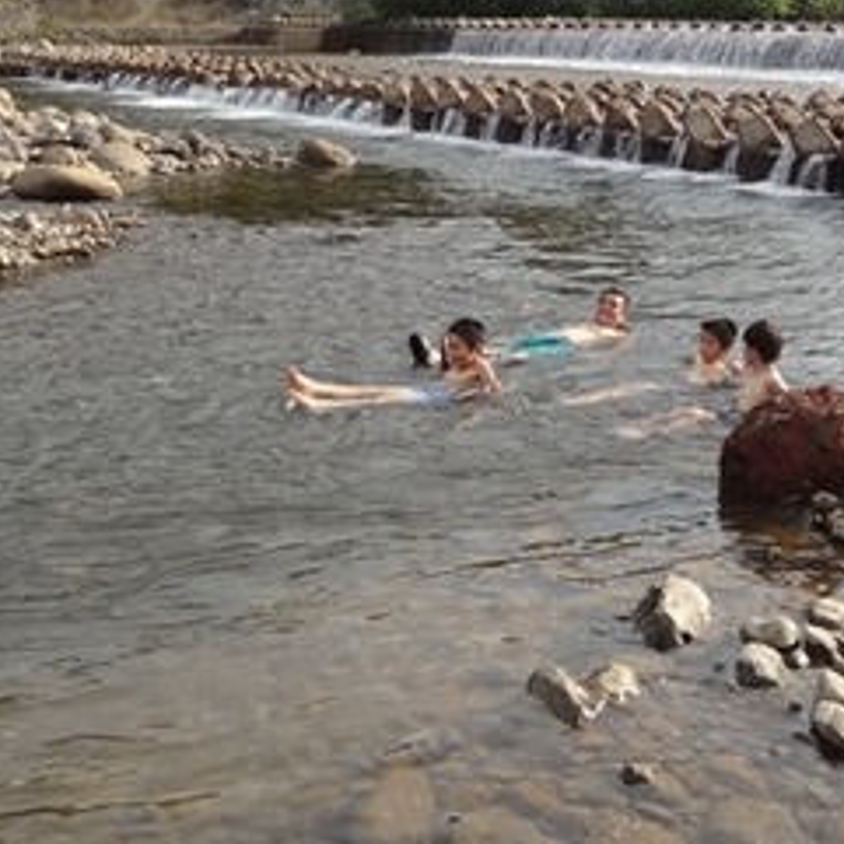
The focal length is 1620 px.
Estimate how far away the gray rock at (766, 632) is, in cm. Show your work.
Opposite edges: (743, 624), (801, 639)
Real size ≈ 25.9 cm
Apparent size = √((801 - 743)² + (639 - 624)²) = 60 px
Distance from the camera = focal length · real size / apparent size = 1620 · 25.9 / 60 = 699.3 cm
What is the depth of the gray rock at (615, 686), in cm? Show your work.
Opposite edges: (583, 685), (640, 685)
Real size ≈ 23.1 cm
Apparent size = 640 - 583 = 57 px
Distance from the camera = focal length · real size / apparent size = 1620 · 23.1 / 57 = 656.5 cm
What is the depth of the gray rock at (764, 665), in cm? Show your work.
Opposite edges: (734, 666), (786, 666)
Real size ≈ 21.3 cm
Apparent size = 786 - 734 = 52 px
Distance from the camera = focal length · real size / apparent size = 1620 · 21.3 / 52 = 663.6 cm
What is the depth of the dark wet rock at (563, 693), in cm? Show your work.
Opposite edges: (531, 670), (592, 721)
Real size ≈ 31.1 cm
Apparent size = √((592 - 531)² + (721 - 670)²) = 80 px
Distance from the camera = focal length · real size / apparent size = 1620 · 31.1 / 80 = 629.8 cm
